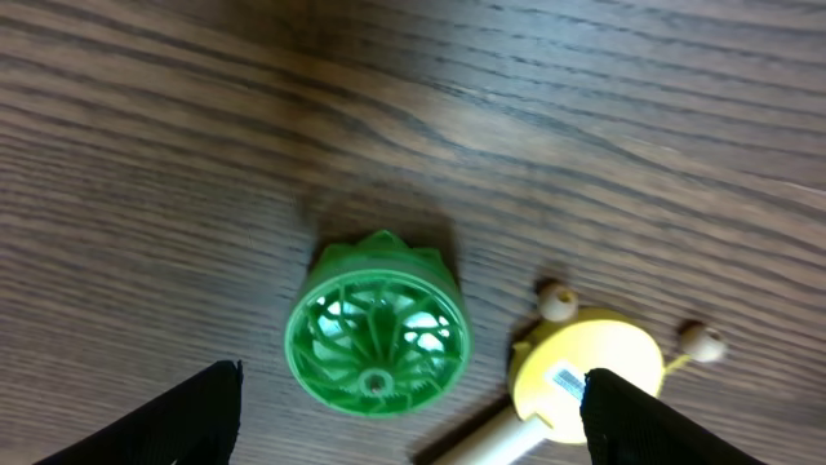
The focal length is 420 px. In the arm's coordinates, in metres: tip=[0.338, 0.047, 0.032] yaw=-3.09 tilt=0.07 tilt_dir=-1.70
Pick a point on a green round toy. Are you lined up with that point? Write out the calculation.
Green round toy: pixel (377, 340)
Going straight down, the gripper lands at: (410, 347)
Gap right in the picture ≈ -0.009 m
Gap up in the picture ≈ 0.002 m
Picture right, in the arm's axes = (cos(yaw), sin(yaw)) = (cos(-3.09), sin(-3.09)) = (-0.999, -0.052)
Picture up, in the arm's axes = (-sin(yaw), cos(yaw)) = (0.052, -0.999)
Move = gap right * picture right + gap up * picture up = -0.009 * (-0.999, -0.052) + 0.002 * (0.052, -0.999) = (0.009, -0.002) m
Goal = tip + move = (0.338, 0.047) + (0.009, -0.002) = (0.347, 0.045) m
Length of the move = sqrt(0.009^2 + (-0.002)^2) = 0.009 m
Lined up (within 0.02 m)? 0.009 < 0.02, so yes
